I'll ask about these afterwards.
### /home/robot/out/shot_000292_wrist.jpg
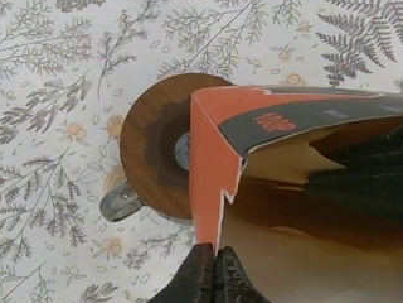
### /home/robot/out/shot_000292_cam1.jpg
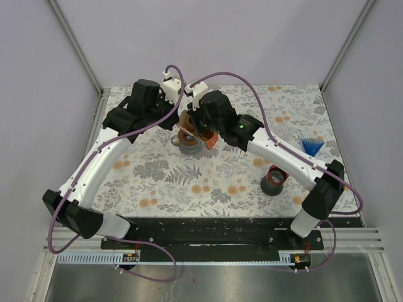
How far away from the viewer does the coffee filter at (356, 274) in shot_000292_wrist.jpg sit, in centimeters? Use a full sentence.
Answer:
Measured from the camera, the coffee filter at (356, 274) in shot_000292_wrist.jpg is 16.5 centimeters away.
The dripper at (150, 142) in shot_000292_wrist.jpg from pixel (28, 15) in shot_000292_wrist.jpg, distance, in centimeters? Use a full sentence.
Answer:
The estimated distance from pixel (28, 15) in shot_000292_wrist.jpg to the dripper at (150, 142) in shot_000292_wrist.jpg is 21.8 centimeters.
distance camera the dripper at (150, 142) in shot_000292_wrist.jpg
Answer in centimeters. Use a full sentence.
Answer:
The distance between the camera and the dripper at (150, 142) in shot_000292_wrist.jpg comes out to 33.4 centimeters.
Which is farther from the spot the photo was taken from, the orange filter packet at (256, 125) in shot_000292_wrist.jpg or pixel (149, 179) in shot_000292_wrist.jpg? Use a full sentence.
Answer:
Comparing the orange filter packet at (256, 125) in shot_000292_wrist.jpg with pixel (149, 179) in shot_000292_wrist.jpg, the object at greater depth is pixel (149, 179) in shot_000292_wrist.jpg.
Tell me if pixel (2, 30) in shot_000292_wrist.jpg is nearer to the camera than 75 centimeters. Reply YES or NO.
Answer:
YES
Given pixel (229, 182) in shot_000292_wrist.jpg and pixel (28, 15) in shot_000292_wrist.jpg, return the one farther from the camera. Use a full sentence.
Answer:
Between pixel (229, 182) in shot_000292_wrist.jpg and pixel (28, 15) in shot_000292_wrist.jpg, the greater distance from the camera belongs to pixel (28, 15) in shot_000292_wrist.jpg.
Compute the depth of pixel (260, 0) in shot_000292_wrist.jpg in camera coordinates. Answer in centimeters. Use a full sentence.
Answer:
Relative to the camera, pixel (260, 0) in shot_000292_wrist.jpg sits at a depth of 46.2 centimeters.
